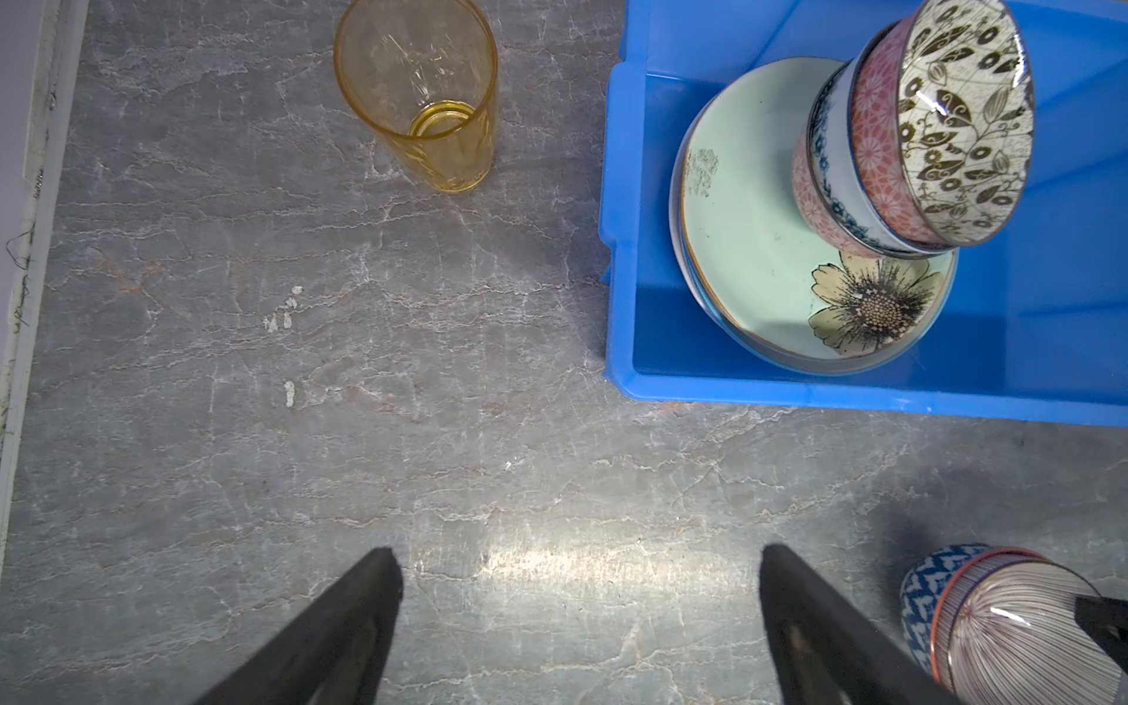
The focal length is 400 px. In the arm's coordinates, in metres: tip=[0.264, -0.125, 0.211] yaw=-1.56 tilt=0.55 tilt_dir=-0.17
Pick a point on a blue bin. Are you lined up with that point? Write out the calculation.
Blue bin: at (1024, 348)
Where the gripper would land: (535, 443)
Error right in the picture ≈ 0.388 m
Error up in the picture ≈ 0.067 m
Picture right, in the arm's axes = (cos(yaw), sin(yaw)) = (cos(-1.56), sin(-1.56)) = (0.011, -1.000)
Picture up, in the arm's axes = (-sin(yaw), cos(yaw)) = (1.000, 0.011)
Move = error right · picture right + error up · picture up = 0.388 · (0.011, -1.000) + 0.067 · (1.000, 0.011) = (0.071, -0.387) m
New position = tip + move = (0.264, -0.125) + (0.071, -0.387) = (0.335, -0.512) m
Length of the move = √(0.071² + (-0.387)²) = 0.393 m
Lined up (within 0.02 m)? 0.393 ≥ 0.02, so no
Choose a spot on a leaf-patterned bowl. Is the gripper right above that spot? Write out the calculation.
Leaf-patterned bowl: at (942, 108)
Where the gripper would land: (535, 443)
Error right in the picture ≈ 0.237 m
Error up in the picture ≈ 0.195 m
Picture right, in the arm's axes = (cos(yaw), sin(yaw)) = (cos(-1.56), sin(-1.56)) = (0.011, -1.000)
Picture up, in the arm's axes = (-sin(yaw), cos(yaw)) = (1.000, 0.011)
Move = error right · picture right + error up · picture up = 0.237 · (0.011, -1.000) + 0.195 · (1.000, 0.011) = (0.198, -0.235) m
New position = tip + move = (0.264, -0.125) + (0.198, -0.235) = (0.462, -0.360) m
Length of the move = √(0.198² + (-0.235)²) = 0.307 m
Lined up (within 0.02 m)? 0.307 ≥ 0.02, so no
